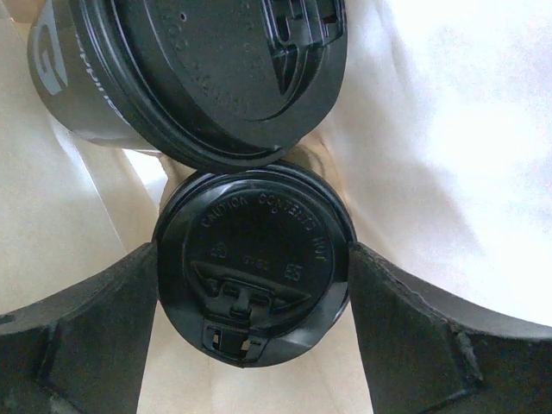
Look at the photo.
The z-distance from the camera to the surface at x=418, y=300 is 89mm.
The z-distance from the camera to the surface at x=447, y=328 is 72mm.
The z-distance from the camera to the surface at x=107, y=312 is 91mm.
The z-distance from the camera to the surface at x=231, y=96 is 103mm.
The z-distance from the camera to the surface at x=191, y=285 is 140mm.
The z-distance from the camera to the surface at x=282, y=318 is 150mm.
